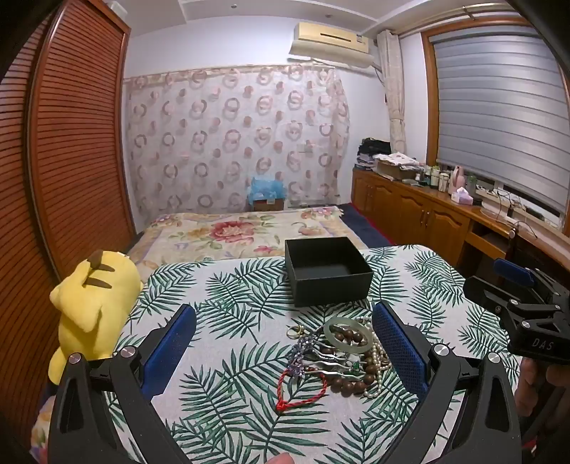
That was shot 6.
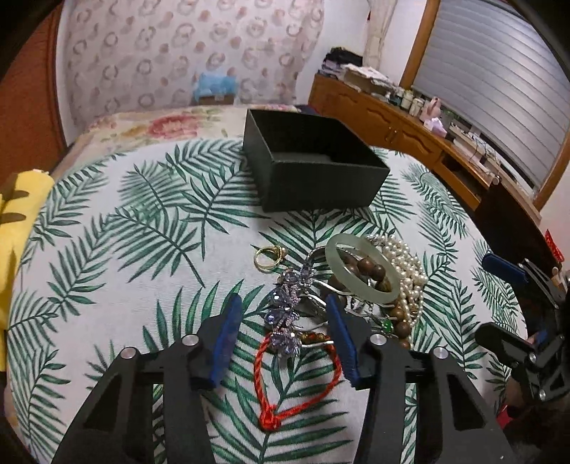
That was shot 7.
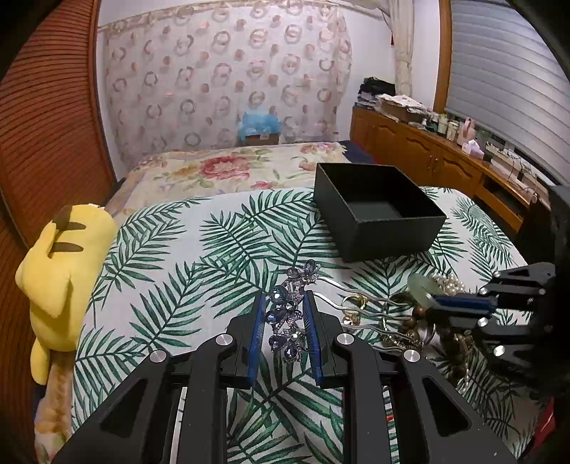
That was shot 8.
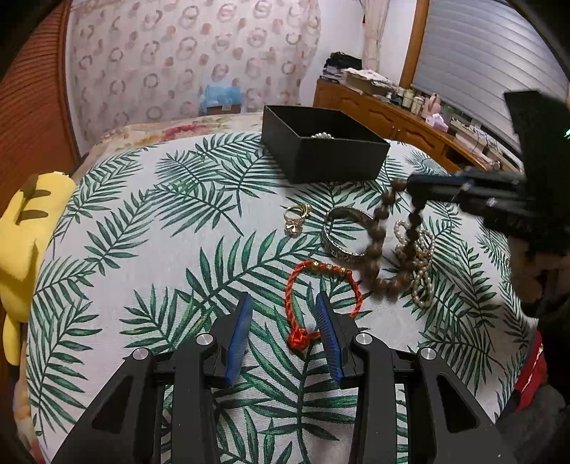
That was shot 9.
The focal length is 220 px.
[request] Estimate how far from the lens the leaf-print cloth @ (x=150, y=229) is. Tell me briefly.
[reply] 0.17 m from the camera.
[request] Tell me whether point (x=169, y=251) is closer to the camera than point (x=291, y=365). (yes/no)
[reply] no
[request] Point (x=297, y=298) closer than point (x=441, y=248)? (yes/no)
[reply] yes
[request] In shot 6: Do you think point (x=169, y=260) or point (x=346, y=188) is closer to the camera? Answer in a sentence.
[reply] Point (x=169, y=260) sits closer.
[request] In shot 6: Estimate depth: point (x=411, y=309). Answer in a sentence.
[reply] I'd say 0.32 m.
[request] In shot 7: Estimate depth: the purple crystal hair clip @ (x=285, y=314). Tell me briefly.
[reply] 0.13 m, roughly.
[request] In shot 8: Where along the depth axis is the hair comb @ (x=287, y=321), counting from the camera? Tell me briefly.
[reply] Close to 0.12 m.
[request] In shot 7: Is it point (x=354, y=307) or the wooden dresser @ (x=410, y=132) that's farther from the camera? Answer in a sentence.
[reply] The wooden dresser @ (x=410, y=132) is farther.
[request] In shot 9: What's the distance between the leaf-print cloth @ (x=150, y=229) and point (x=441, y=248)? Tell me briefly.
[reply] About 0.30 m, straight-line.
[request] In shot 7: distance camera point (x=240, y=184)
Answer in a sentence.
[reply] The camera is 0.22 m from point (x=240, y=184).
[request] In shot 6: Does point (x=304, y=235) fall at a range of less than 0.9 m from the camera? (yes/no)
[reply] no
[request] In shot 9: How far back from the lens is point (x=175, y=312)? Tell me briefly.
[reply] Approximately 0.13 m.
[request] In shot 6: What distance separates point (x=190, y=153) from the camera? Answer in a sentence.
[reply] It's roughly 1.86 m from the lens.
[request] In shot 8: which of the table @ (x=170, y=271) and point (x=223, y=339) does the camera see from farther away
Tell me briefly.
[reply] Farther: the table @ (x=170, y=271)
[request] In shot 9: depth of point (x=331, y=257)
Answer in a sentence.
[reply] I'd say 0.17 m.
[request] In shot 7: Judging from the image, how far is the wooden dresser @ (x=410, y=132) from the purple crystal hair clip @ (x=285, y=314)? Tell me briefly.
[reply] Roughly 1.49 m in a straight line.
